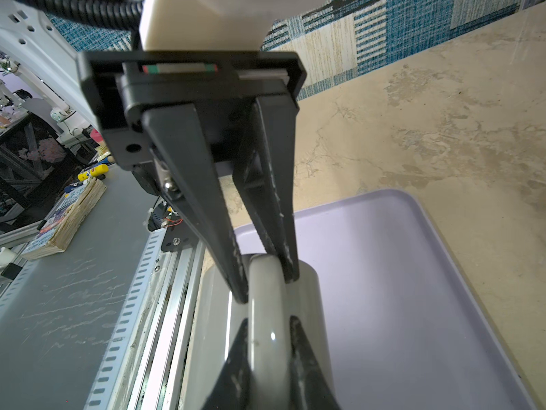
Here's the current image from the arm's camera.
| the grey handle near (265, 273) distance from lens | 3.7 in |
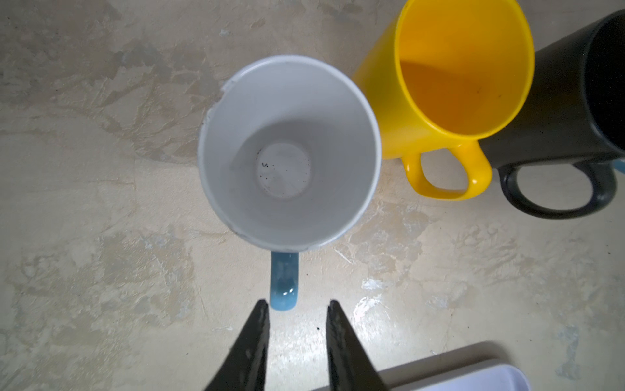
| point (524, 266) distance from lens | 9.0 in |
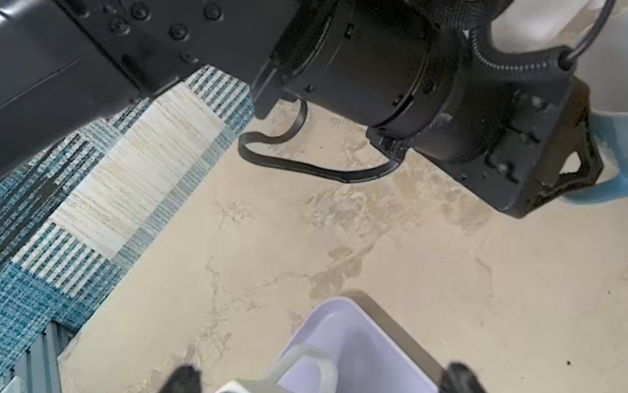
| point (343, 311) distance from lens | 18.5 in |
